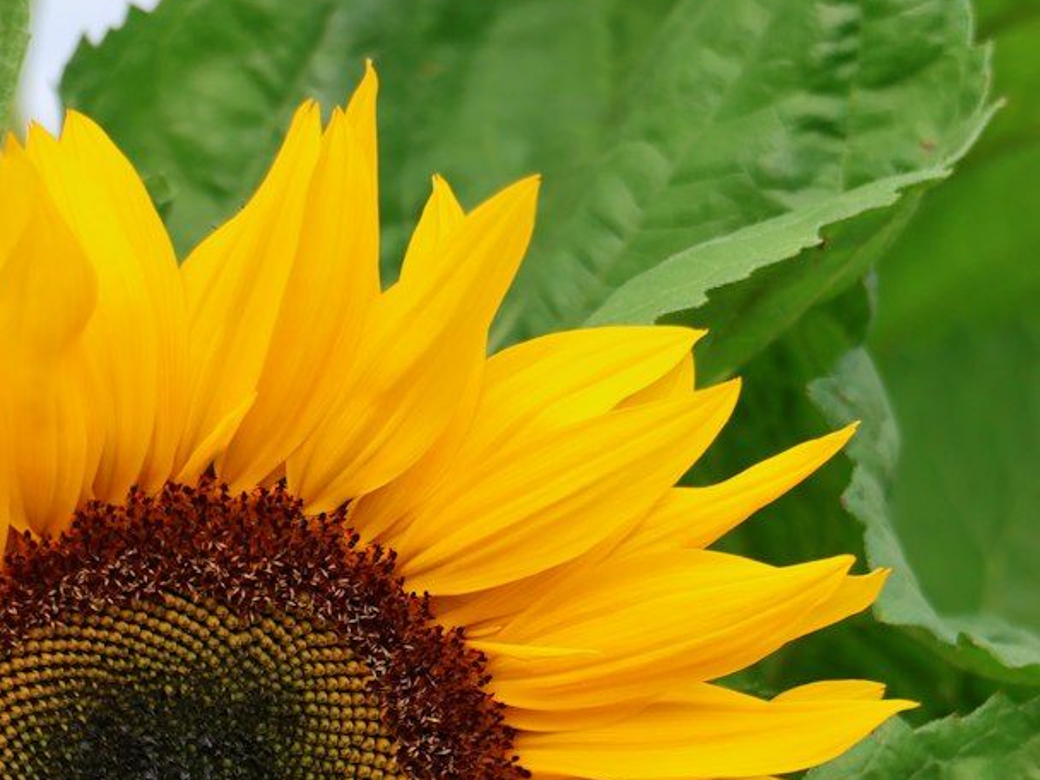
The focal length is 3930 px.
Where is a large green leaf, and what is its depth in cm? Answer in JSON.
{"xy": [608, 59], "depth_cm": 63.0}
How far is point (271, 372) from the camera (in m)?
0.540
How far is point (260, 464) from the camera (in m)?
0.553
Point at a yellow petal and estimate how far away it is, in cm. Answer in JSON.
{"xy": [317, 301], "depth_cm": 53.1}
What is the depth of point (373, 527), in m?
0.559
